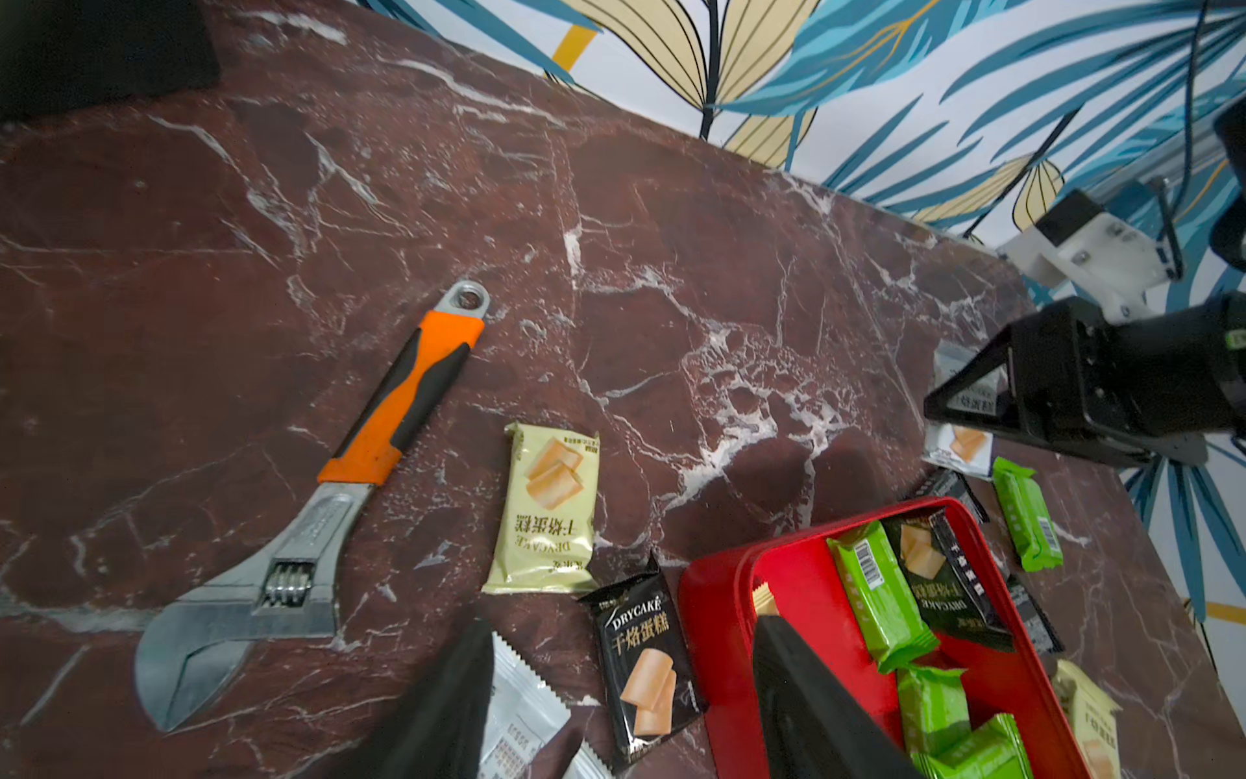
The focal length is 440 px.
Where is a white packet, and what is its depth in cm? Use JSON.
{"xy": [529, 715], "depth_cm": 18.1}
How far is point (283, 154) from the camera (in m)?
0.244
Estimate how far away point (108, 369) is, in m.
0.179
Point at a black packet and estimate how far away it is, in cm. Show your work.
Location: (633, 604)
Opposite edges: (602, 673), (686, 647)
Apparent size = √((686 - 602)² + (673 - 647)²) = 88 px
True size ≈ 4.2 cm
Distance from the camera = focal length × true size / apparent size = 440 × 4.2 / 88 = 21.0 cm
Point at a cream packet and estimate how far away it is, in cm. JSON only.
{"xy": [542, 553], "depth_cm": 20.5}
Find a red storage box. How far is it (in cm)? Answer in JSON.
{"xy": [1006, 680], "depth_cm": 26.0}
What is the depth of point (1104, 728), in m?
0.311
